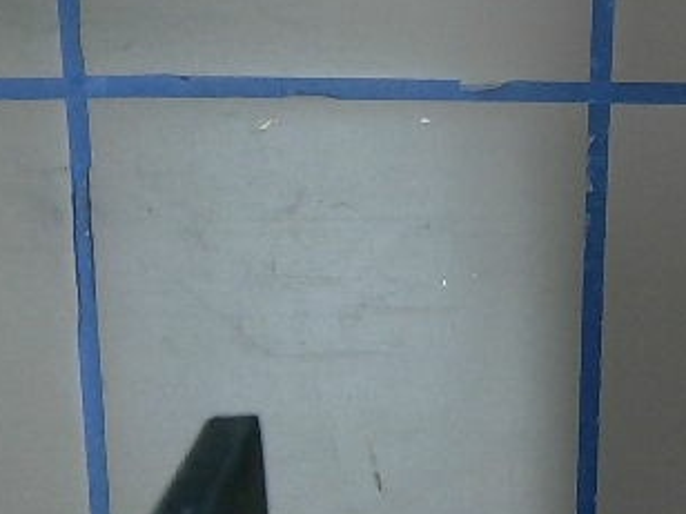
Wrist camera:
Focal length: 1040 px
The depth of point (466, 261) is 48.9 centimeters.
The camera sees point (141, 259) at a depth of 51.3 centimeters.
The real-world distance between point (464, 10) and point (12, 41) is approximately 20.6 centimeters.
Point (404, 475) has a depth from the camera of 52.2 centimeters.
